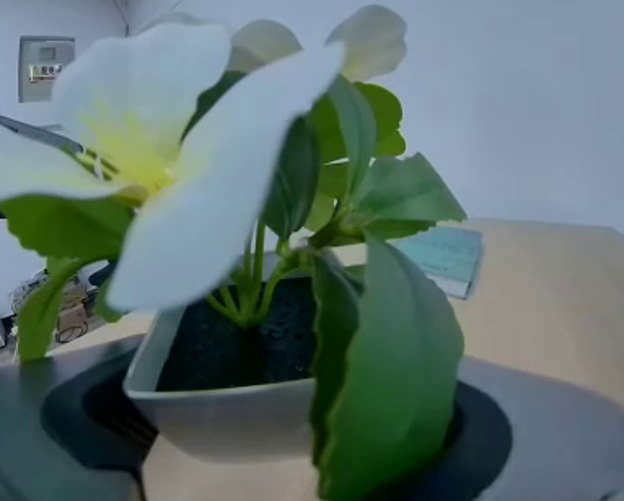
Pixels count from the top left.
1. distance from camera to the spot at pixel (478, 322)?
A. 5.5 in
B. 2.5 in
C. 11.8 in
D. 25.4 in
C
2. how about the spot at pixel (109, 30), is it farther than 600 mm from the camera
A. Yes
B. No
A
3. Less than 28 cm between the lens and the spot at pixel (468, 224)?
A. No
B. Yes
A
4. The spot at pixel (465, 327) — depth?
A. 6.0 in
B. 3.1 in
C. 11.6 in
C
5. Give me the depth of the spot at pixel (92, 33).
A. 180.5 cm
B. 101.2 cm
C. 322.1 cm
B
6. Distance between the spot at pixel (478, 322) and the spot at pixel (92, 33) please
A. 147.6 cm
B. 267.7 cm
B
